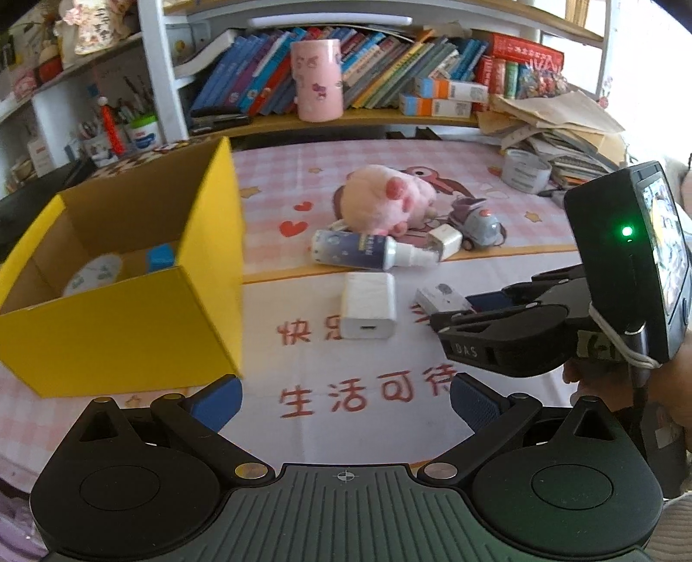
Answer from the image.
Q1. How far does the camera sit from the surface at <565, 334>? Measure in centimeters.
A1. About 12.4 centimeters.

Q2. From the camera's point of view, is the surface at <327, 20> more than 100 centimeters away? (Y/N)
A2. N.

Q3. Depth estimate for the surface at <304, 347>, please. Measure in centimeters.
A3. About 25.1 centimeters.

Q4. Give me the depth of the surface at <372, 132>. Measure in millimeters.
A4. About 638 millimeters.

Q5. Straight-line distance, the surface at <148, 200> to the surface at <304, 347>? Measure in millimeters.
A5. About 247 millimeters.

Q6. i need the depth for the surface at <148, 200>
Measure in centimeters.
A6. About 30.2 centimeters.

